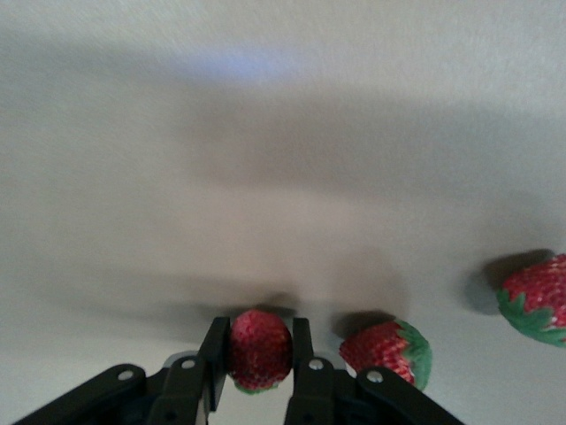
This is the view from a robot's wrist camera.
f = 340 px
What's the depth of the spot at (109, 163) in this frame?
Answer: approx. 0.130 metres
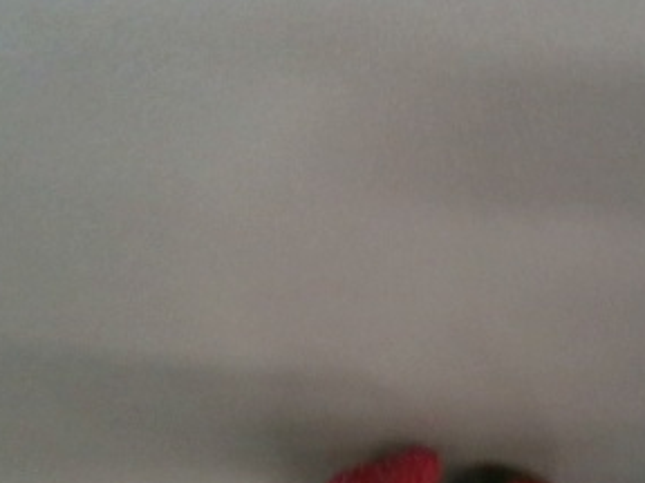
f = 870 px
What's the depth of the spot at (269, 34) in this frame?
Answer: approx. 0.201 metres
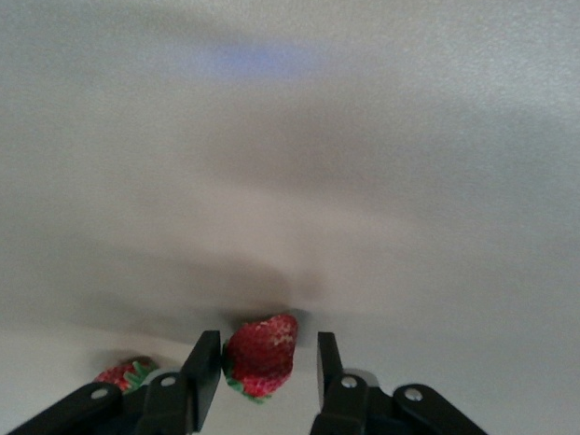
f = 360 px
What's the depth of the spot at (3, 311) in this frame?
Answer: approx. 0.166 metres
